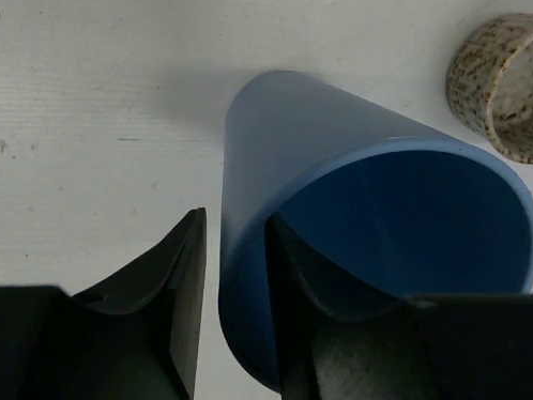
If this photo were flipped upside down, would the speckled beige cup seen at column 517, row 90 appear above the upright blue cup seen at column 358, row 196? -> No
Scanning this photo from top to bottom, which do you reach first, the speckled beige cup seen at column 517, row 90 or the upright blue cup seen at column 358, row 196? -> The speckled beige cup
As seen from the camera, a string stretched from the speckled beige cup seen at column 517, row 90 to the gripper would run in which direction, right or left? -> Left
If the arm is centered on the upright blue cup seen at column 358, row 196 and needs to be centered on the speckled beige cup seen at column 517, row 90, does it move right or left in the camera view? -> Right
